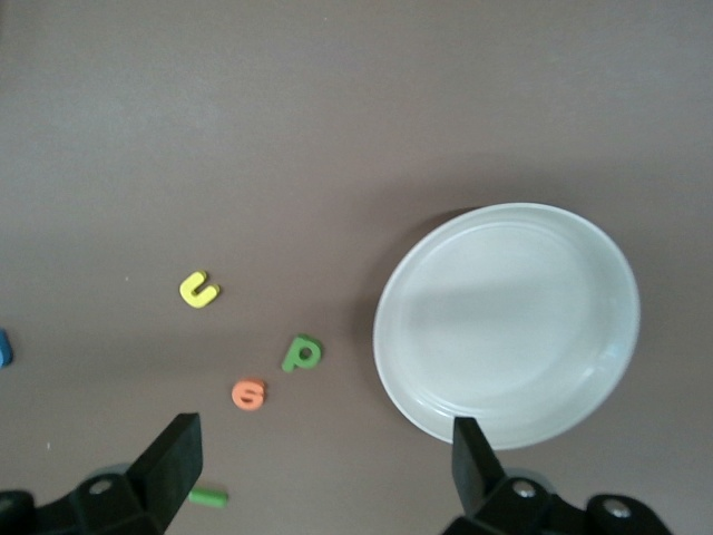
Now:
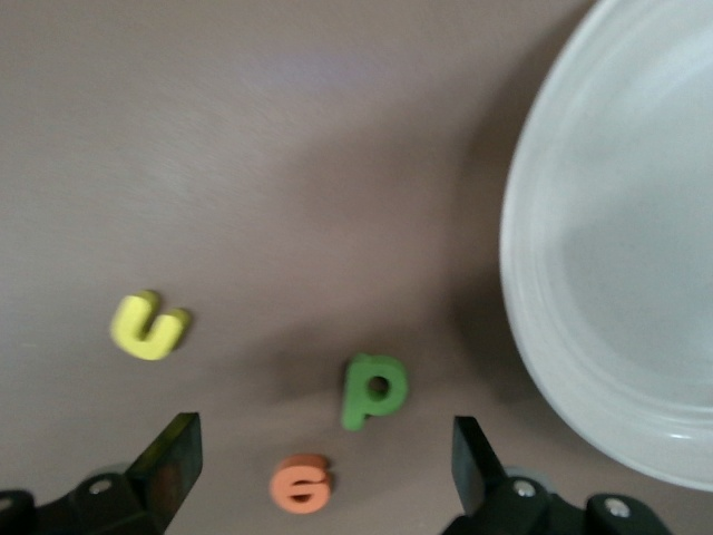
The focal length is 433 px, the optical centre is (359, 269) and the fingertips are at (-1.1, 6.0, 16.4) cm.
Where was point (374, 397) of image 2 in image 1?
[302, 357]
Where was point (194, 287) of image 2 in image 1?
[228, 276]
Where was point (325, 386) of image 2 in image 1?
[279, 345]
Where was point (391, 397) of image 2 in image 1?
[311, 360]
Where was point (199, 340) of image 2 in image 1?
[222, 303]
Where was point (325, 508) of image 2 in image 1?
[258, 410]
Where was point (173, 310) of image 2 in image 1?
[213, 284]
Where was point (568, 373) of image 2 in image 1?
[393, 369]
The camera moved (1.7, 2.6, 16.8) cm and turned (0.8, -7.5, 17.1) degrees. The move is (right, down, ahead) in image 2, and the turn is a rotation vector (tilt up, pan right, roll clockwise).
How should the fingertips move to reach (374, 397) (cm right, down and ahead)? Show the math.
Match in image 1: (302, 357)
Lens distortion: small
With the camera's turn undone = (302, 357) rotated by (-0.8, 7.5, -17.1) degrees = (387, 367)
Parallax in y = 367 - 397 = -30 px
Pixels from centre = 367 - 269 = 98 px
Depth = (focal length * move down - pixels from centre * move ahead) / parallax = (433 * 2.6 - 98 * 16.8) / (-30) = (1125.8 - 1646.4) / (-30) = -520.6 / (-30) = 17.4 cm
Right of the camera = (x - centre x) * depth / focal length = (374 - 359) * 17.4 / 433 = 0.6 cm
Down from the camera = (y - centre y) * depth / focal length = (397 - 269) * 17.4 / 433 = 5.1 cm
From the fingertips = (right, down, depth) - fingertips = (0.6, 5.1, 17.4) - (-1.1, 6.0, 16.4) = (1.7, -0.9, 1.0) cm
Between the fingers? maybe
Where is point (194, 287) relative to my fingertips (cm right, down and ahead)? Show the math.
Match in image 1: (228, 276)
Lens distortion: small
With the camera's turn undone = (228, 276) rotated by (-0.8, 7.5, -17.1) degrees = (295, 311)
Parallax in x = 295 - 194 = 101 px
Pixels from centre = 295 - 359 = -64 px
Depth = (focal length * move right - pixels from centre * move ahead) / parallax = (433 * 1.7 - (-64) * 16.8) / 101 = (736.1 - (-1075.2)) / 101 = 1811.3 / 101 = 17.9 cm
Right of the camera = (x - centre x) * depth / focal length = (194 - 359) * 17.9 / 433 = -6.8 cm
Down from the camera = (y - centre y) * depth / focal length = (287 - 269) * 17.9 / 433 = 0.7 cm
From the fingertips = (right, down, depth) - fingertips = (-6.8, 0.7, 17.9) - (-1.1, 6.0, 16.4) = (-5.7, -5.3, 1.5) cm
Between the fingers? no
